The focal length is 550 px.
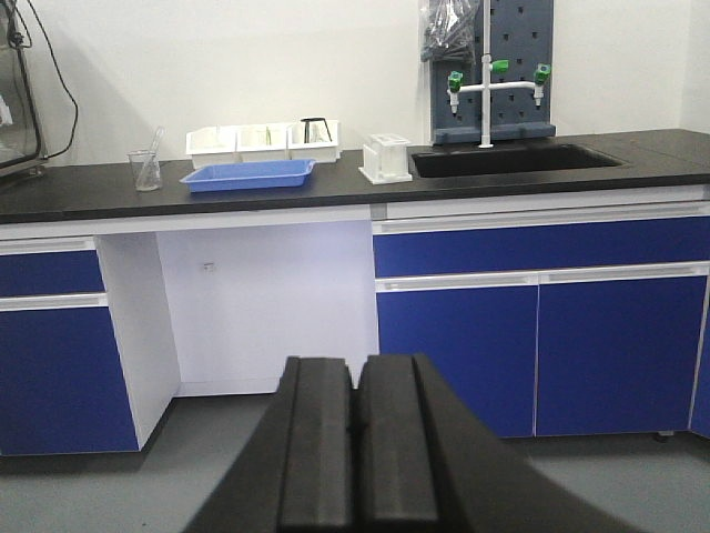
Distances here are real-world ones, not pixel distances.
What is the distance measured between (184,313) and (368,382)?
175.0 centimetres

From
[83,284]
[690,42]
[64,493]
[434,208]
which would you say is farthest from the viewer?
[690,42]

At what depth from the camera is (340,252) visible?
1.677 metres

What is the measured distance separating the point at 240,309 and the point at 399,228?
702 mm

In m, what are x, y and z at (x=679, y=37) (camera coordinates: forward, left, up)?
(1.782, -1.049, 0.697)

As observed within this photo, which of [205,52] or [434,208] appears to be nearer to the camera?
[434,208]

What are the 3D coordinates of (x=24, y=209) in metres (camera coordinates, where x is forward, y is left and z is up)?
(1.330, 0.794, 0.104)

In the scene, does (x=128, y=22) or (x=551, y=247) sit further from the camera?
(x=128, y=22)

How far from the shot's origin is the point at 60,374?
4.689 ft

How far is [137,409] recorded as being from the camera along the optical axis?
1.498 metres

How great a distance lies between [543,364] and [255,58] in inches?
52.20

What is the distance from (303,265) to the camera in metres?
1.694

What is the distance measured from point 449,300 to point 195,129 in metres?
1.143

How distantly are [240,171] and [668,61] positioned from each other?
1430mm

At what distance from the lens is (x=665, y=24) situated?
1.773 metres

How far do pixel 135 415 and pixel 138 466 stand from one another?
0.592ft

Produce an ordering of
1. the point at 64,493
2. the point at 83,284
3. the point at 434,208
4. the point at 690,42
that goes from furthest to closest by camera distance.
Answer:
the point at 690,42, the point at 64,493, the point at 83,284, the point at 434,208

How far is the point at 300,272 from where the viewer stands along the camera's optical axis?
1.700 meters

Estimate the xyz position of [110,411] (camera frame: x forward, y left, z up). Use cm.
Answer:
(146.4, 64.7, -42.2)

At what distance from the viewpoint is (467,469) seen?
0.248ft

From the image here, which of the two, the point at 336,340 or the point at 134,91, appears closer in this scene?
the point at 336,340

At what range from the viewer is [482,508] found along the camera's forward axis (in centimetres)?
6.7

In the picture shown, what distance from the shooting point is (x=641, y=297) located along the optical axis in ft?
4.305
